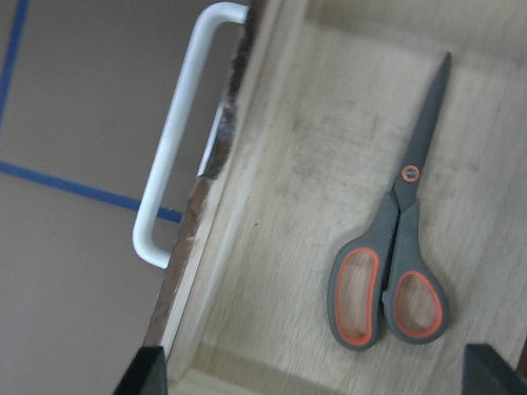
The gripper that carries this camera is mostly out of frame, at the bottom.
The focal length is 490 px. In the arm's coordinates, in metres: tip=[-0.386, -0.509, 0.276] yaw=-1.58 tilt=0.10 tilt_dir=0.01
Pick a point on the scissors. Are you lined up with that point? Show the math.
Scissors: at (379, 267)
Where the gripper would land: (293, 301)
Offset right in the image: about 0.055 m
Offset up in the image: about 0.024 m
Image right, in the arm's axes = (cos(yaw), sin(yaw)) = (cos(-1.58), sin(-1.58)) = (-0.009, -1.000)
Image up, in the arm's axes = (-sin(yaw), cos(yaw)) = (1.000, -0.009)
Move = offset right * image right + offset up * image up = 0.055 * (-0.009, -1.000) + 0.024 * (1.000, -0.009) = (0.024, -0.055) m
New position = tip + move = (-0.386, -0.509) + (0.024, -0.055) = (-0.362, -0.564) m
Distance to move = sqrt(0.024^2 + (-0.055)^2) = 0.060 m
Lined up (within 0.02 m)? 0.060 >= 0.02, so no
